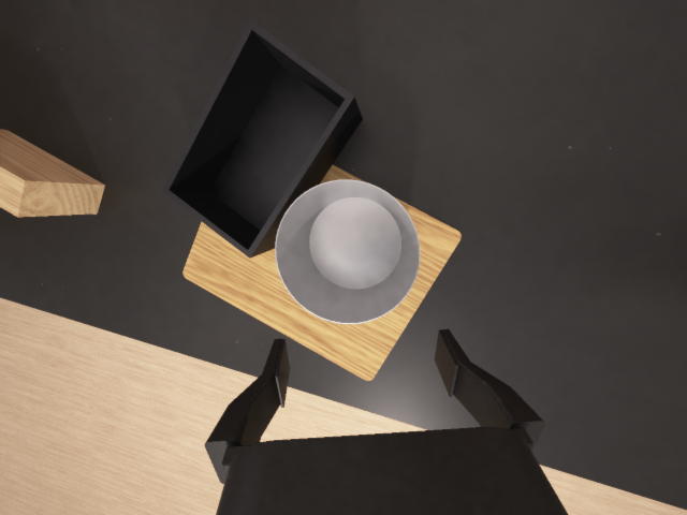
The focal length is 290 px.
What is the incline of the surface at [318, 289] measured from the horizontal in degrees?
78°
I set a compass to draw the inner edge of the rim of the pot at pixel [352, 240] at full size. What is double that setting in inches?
6 inches
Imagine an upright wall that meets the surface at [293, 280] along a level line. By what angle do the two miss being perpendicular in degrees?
81°
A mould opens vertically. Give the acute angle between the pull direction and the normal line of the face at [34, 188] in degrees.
90°
